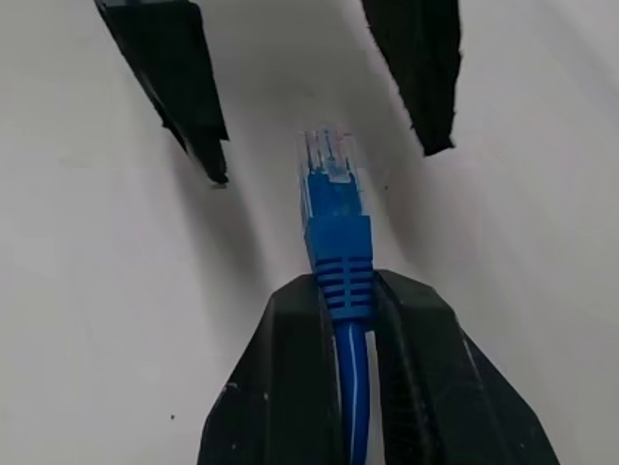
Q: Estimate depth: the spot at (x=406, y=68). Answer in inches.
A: 5.1
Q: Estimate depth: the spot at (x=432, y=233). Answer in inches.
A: 6.3
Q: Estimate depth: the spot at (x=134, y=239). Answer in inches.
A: 5.8
